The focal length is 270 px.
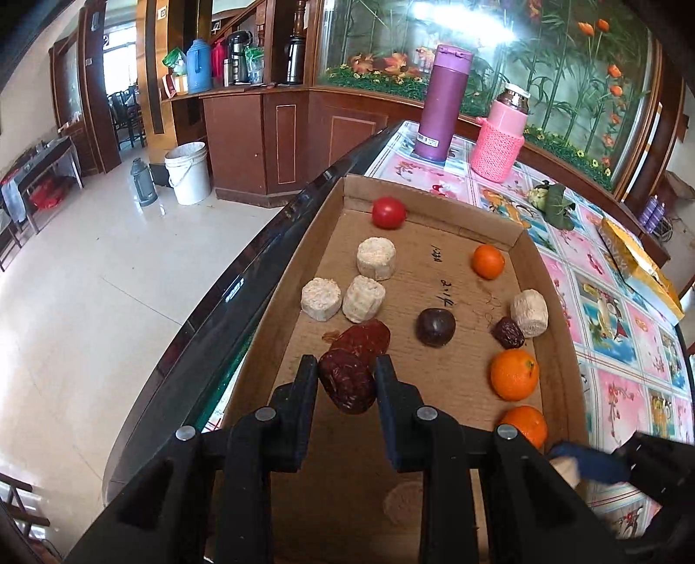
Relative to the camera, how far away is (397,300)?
0.195m

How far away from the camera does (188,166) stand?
1346mm

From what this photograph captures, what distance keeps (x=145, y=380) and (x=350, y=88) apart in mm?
1611

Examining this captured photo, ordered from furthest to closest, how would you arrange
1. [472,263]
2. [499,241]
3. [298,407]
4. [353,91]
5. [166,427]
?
[353,91], [499,241], [472,263], [166,427], [298,407]

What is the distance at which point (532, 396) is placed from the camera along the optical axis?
0.150m

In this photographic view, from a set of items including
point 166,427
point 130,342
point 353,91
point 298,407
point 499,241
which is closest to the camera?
point 298,407

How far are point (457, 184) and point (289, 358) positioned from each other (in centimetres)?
35.2

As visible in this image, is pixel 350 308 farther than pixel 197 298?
No

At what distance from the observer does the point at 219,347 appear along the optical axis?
0.159m

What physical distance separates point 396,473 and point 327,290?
0.395 feet

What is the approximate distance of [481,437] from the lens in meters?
0.065

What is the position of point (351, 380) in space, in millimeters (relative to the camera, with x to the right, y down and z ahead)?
(2, 42, 108)

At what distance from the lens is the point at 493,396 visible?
148mm

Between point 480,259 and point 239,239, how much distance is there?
1.349 m

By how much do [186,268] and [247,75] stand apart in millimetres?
1169

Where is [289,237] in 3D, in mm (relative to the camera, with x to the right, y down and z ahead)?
(-54, -41, 240)

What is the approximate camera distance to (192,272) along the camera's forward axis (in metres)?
1.167

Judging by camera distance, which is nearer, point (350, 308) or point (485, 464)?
point (485, 464)

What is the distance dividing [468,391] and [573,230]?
0.428 m

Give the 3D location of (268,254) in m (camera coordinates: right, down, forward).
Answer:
(-0.068, -0.024, 0.224)

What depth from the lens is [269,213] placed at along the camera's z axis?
1513mm

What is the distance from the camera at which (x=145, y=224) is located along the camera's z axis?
1390 millimetres

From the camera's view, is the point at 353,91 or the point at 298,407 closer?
the point at 298,407
